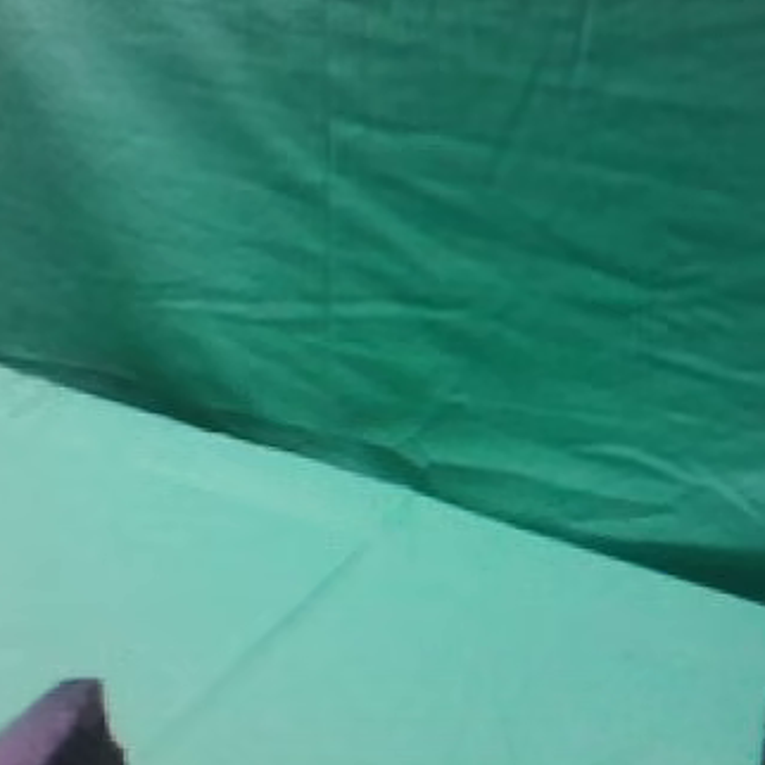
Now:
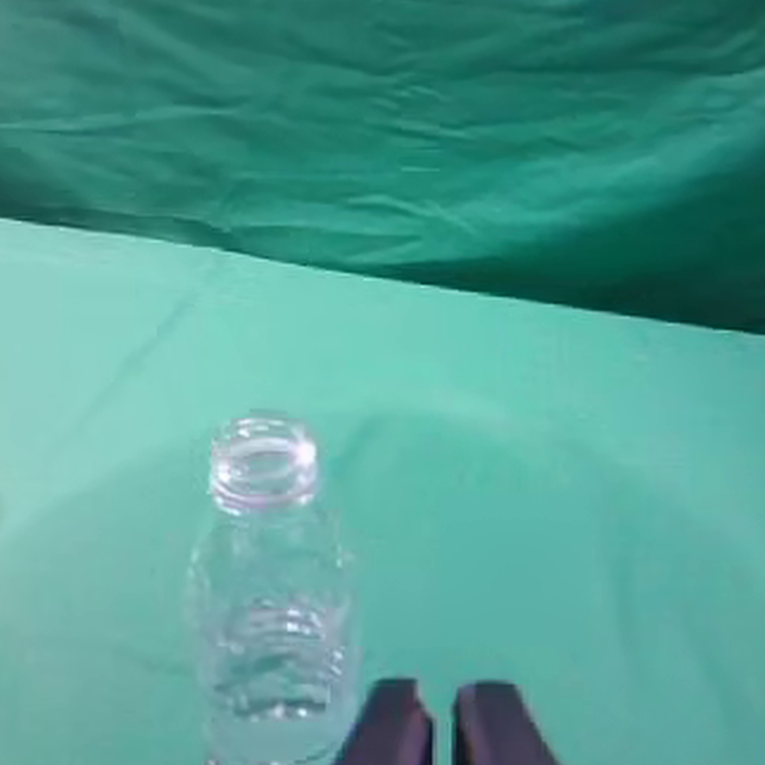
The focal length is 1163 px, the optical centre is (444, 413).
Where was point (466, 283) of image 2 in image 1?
[733, 579]
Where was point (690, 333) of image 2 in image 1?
out of view
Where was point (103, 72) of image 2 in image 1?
[300, 252]
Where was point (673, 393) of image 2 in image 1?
out of view
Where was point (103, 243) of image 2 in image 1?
[263, 458]
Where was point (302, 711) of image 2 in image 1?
out of view
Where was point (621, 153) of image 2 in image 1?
out of view
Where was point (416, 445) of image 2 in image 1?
out of view
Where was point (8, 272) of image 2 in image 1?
[139, 481]
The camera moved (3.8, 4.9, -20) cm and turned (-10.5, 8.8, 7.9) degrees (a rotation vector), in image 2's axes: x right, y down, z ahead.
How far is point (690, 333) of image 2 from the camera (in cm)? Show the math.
Match in image 1: out of view, so can't triangulate
Estimated depth ≈ 71.0 cm
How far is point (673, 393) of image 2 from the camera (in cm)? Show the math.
Match in image 1: out of view, so can't triangulate
Estimated depth ≈ 66.1 cm
